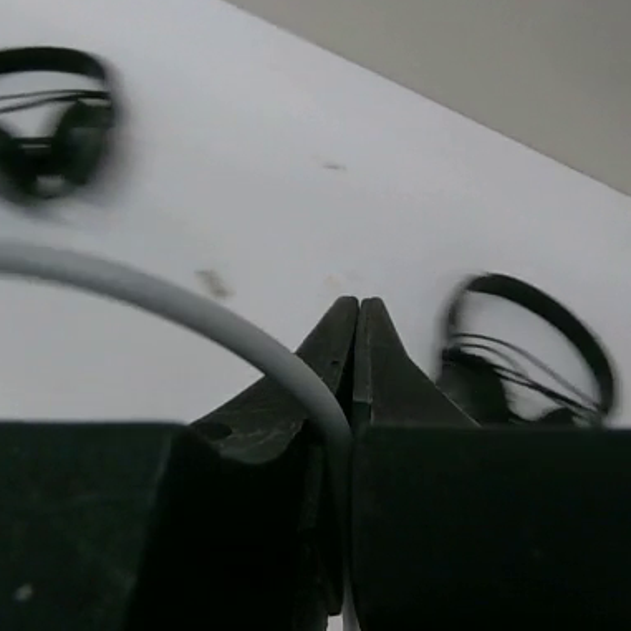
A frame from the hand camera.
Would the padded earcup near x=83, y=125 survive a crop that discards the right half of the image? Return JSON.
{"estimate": "yes"}

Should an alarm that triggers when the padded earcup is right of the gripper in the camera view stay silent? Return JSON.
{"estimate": "yes"}

